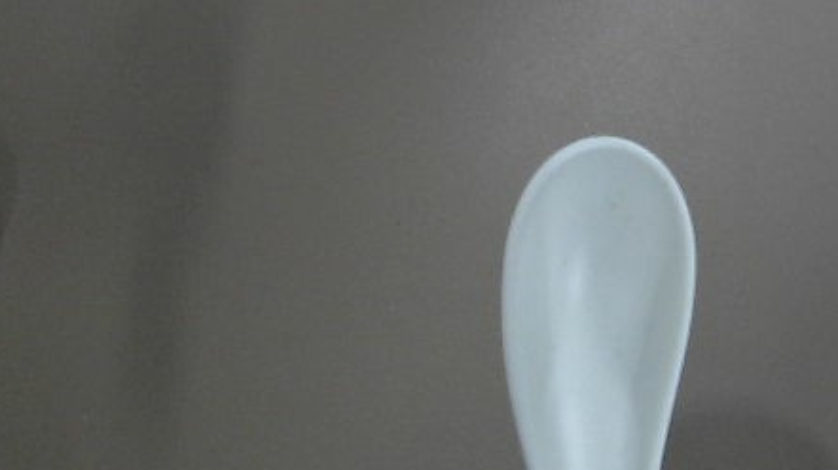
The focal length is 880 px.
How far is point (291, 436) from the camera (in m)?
0.305
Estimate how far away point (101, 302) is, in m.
0.297
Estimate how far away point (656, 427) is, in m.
0.161
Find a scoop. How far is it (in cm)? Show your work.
Position in the image: (601, 253)
Endpoints: (505, 355), (683, 355)
Apparent size = 683 - 505 = 178 px
Real size ≈ 3.4 cm
Distance = focal length · real size / apparent size = 880 · 3.4 / 178 = 16.8 cm
